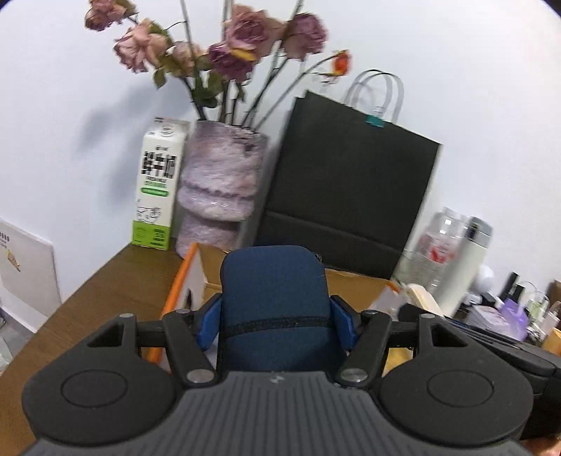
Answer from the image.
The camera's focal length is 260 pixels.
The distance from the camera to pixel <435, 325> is 0.082 metres.
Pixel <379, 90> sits 0.440 metres from the camera.
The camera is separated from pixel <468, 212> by 0.526 metres.
